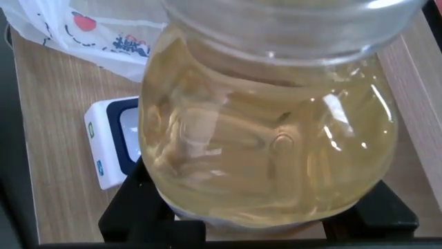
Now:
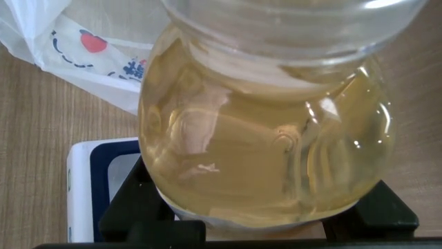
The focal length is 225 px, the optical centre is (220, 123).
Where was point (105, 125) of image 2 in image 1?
[106, 91]
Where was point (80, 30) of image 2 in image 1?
[72, 12]
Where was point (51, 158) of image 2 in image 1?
[71, 117]
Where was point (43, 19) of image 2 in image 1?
[58, 12]
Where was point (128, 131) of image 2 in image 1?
[125, 94]
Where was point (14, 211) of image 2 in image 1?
[55, 155]
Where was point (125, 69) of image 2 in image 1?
[114, 44]
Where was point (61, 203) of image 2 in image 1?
[85, 148]
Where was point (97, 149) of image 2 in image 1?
[110, 105]
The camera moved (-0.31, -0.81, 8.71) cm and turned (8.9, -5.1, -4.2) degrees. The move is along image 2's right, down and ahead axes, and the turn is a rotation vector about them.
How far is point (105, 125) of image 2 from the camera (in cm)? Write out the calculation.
Same point in image 1: (106, 91)
Lens distortion: small
With the camera's turn undone = (106, 91) rotated by (-8.9, 5.1, 4.2) degrees = (133, 120)
Shift in x = 133 - 105 = 28 px
Pixels from centre = 133 - 220 = -87 px
Depth = (focal length * move right - pixels from centre * move ahead) / shift = (225 * (-0.31) - (-87) * 8.71) / 28 = (-69.75 - (-757.77)) / 28 = 688.02 / 28 = 24.6 cm
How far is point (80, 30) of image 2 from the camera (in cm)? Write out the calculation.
Same point in image 1: (72, 12)
Lens distortion: small
With the camera's turn undone = (72, 12) rotated by (-8.9, 5.1, 4.2) degrees = (113, 48)
Shift in x = 113 - 80 = 33 px
Pixels from centre = 113 - 220 = -107 px
Depth = (focal length * move right - pixels from centre * move ahead) / shift = (225 * (-0.31) - (-107) * 8.71) / 33 = (-69.75 - (-931.97)) / 33 = 862.22 / 33 = 26.1 cm
